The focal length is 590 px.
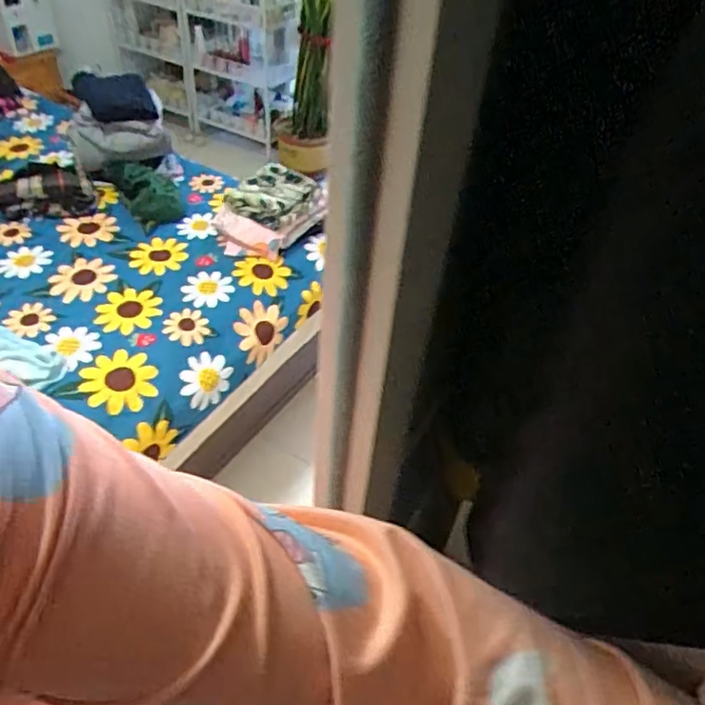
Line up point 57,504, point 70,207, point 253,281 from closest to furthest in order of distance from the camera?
point 57,504
point 253,281
point 70,207

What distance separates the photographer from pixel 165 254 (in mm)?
1650

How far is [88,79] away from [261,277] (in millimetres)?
966

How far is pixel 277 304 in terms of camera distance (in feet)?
5.113

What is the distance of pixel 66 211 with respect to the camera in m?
1.786

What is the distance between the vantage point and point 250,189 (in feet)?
5.563

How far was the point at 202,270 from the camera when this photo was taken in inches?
64.09

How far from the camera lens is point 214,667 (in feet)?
0.623

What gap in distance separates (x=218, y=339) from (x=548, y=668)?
1301 mm

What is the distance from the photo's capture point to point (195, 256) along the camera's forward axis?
165.6 centimetres

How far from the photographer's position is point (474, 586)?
22.6cm

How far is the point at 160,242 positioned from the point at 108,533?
1614 mm

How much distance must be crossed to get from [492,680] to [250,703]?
0.085 meters

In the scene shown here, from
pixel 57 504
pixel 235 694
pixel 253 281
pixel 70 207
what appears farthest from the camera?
pixel 70 207

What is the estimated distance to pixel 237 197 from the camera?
171.3 cm

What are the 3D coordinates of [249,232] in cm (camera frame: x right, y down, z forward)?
(-29.0, -33.5, 165.1)

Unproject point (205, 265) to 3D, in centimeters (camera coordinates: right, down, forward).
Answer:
(-41.0, -24.3, 164.1)

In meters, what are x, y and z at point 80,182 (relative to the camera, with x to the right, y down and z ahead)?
(-0.865, -0.541, 1.873)

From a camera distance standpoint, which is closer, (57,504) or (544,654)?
(57,504)

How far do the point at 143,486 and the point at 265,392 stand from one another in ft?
5.107

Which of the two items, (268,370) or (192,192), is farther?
(192,192)

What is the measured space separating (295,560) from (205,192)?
1.901 metres

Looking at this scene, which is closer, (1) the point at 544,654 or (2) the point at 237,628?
(2) the point at 237,628
